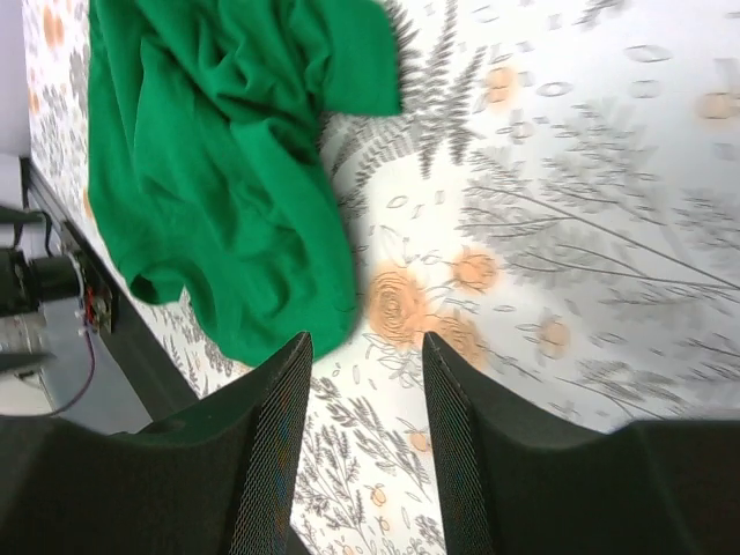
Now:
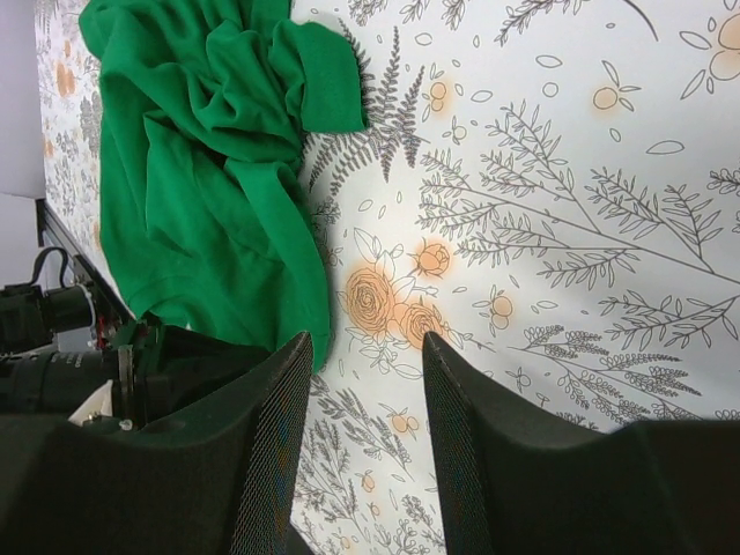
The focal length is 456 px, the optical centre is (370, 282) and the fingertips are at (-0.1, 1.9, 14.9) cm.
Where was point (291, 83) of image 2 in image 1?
[314, 55]
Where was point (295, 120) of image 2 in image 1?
[315, 99]
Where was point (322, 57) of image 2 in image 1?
[352, 26]
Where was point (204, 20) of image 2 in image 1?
out of view
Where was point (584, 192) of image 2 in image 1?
[674, 215]
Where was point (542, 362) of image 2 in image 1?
[598, 400]
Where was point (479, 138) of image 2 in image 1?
[544, 139]
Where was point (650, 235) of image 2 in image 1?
out of view
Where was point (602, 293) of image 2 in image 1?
[683, 333]
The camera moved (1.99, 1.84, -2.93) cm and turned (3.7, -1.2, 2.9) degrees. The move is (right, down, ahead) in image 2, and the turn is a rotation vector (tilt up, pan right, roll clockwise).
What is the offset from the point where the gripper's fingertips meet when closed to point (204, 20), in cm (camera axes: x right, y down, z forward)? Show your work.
Same point in image 1: out of view, so can't triangulate
Estimated depth ≈ 29.9 cm
Right of the camera ≈ -11.1 cm
Down from the camera ≈ -17.5 cm
Offset = (right, down, depth) - fingertips = (-11.1, -17.5, 29.9) - (-0.1, 1.9, 14.9) = (-11.0, -19.4, 15.0) cm
If I closed now, would that point be between the fingertips? no
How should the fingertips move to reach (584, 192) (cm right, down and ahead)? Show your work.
Same point in image 1: (674, 215)
Lens distortion: small
Without the rotation = (674, 215) rotated by (-3.7, 1.2, -2.9) degrees = (682, 229)
Shift in x = 682 - 584 = 98 px
Pixels from centre = 682 - 370 = 312 px
Depth = (focal length × move right - pixels from centre × move ahead) / shift = (456 × 1.99 - 312 × (-2.93)) / 98 = (907.44 - (-914.16)) / 98 = 1821.6 / 98 = 18.6 cm
Right of the camera = (x - centre x) × depth / focal length = (584 - 370) × 18.6 / 456 = 8.7 cm
Down from the camera = (y - centre y) × depth / focal length = (192 - 282) × 18.6 / 456 = -3.7 cm
Offset = (right, down, depth) - fingertips = (8.7, -3.7, 18.6) - (-0.1, 1.9, 14.9) = (8.8, -5.6, 3.7) cm
If I closed now, would that point be between the fingertips? no
